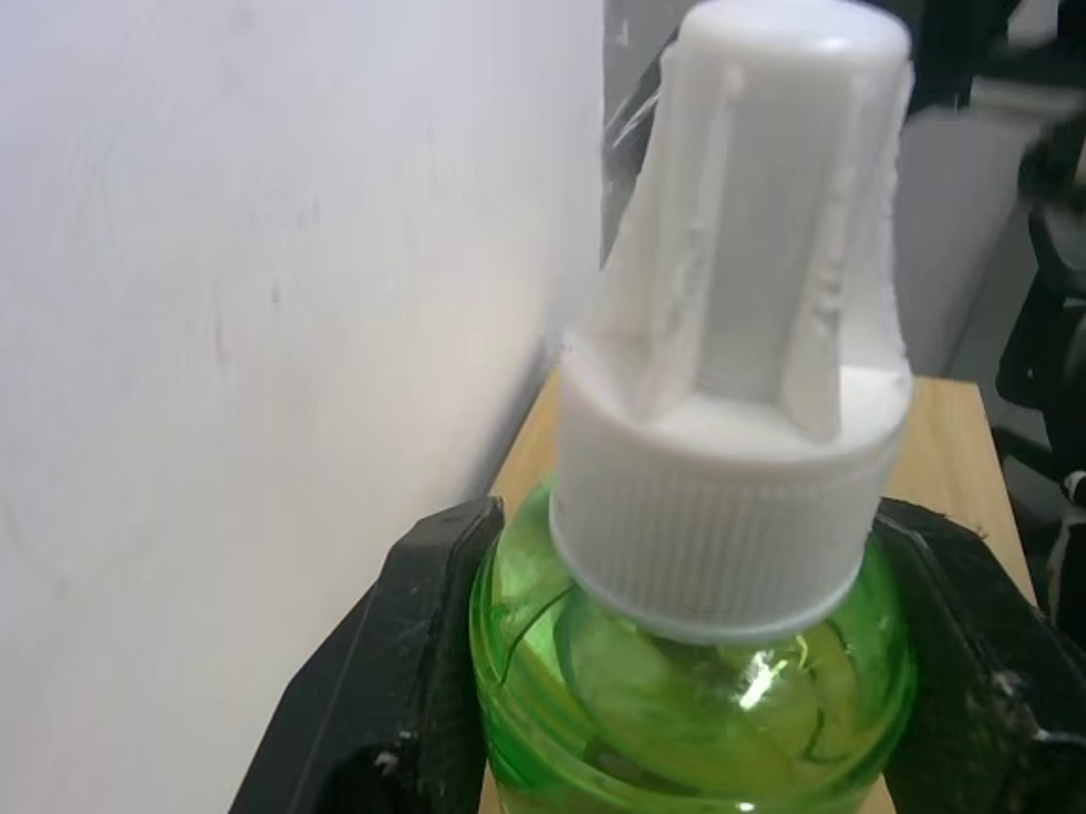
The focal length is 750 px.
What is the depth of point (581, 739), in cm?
6.4
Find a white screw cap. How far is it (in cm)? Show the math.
Pixel: (750, 360)
Edges: (591, 306), (898, 331)
Size in pixels = √((898 − 591)² + (331 − 306)²) = 308 px
Actual size ≈ 2.5 cm
Depth = focal length × actual size / size in pixels = 750 × 2.5 / 308 = 6.1 cm
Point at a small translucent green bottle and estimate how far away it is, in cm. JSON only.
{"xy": [691, 729], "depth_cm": 6.2}
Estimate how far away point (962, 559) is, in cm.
7.1
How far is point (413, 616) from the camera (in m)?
0.07
